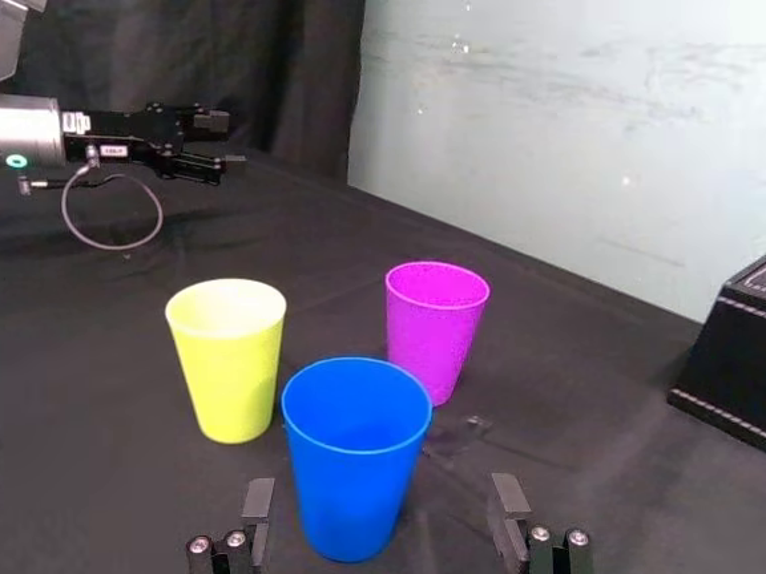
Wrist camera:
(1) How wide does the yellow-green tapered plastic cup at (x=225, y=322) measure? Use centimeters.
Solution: 5.0
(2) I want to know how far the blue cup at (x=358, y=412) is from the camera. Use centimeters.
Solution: 26.0
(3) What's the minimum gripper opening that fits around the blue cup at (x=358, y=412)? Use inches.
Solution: 2.1
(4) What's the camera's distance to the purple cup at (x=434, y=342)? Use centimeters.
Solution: 31.3
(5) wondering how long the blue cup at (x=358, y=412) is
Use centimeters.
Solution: 9.3
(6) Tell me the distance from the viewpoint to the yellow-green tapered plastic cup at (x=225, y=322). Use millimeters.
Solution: 313
